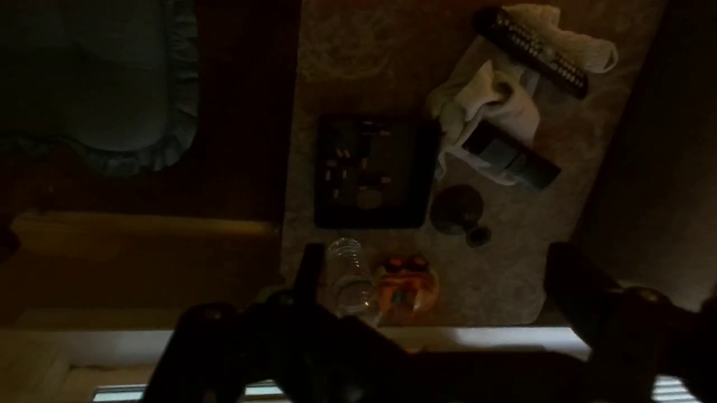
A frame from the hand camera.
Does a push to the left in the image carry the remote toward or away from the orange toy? toward
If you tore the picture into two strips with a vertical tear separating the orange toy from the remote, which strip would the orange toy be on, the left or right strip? left
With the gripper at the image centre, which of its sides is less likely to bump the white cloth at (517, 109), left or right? left
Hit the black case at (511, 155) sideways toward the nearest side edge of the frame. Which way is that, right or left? right
